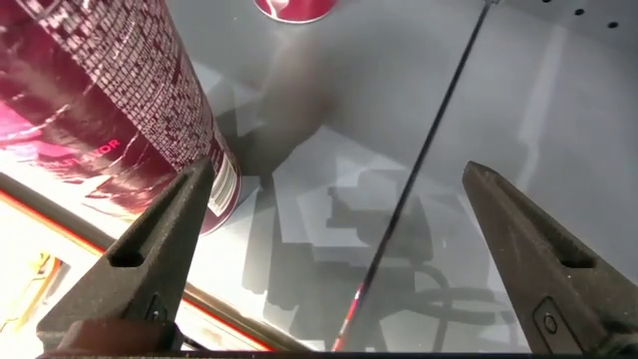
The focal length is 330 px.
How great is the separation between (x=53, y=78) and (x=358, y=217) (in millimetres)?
176

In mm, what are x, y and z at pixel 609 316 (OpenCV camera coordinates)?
(59, 27, 65)

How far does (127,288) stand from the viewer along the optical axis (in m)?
0.07

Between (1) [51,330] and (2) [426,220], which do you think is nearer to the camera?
(1) [51,330]

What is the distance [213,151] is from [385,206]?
4.80 inches

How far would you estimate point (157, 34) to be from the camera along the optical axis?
8.9 centimetres

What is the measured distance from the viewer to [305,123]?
0.24 metres

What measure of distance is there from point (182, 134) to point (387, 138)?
161 mm

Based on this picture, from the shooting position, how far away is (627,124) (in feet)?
0.81

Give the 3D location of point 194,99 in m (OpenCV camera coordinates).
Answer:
(-0.045, -0.030, 0.119)

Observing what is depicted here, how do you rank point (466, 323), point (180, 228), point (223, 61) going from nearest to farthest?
point (180, 228), point (466, 323), point (223, 61)

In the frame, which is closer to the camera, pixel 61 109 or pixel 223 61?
pixel 61 109

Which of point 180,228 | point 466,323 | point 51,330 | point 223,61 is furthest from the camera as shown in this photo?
point 223,61

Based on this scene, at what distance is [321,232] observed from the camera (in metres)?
0.21

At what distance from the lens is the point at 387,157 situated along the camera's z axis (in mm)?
235

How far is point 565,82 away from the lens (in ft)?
0.85

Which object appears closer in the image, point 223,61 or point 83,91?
point 83,91

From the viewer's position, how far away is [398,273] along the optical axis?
0.20 meters

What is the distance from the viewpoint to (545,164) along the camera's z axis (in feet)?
0.78

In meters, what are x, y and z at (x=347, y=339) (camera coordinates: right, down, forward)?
(0.017, 0.091, 0.186)

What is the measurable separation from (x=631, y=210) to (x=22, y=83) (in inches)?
12.65

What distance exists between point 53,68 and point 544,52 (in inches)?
12.84

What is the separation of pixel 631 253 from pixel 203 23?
354 mm
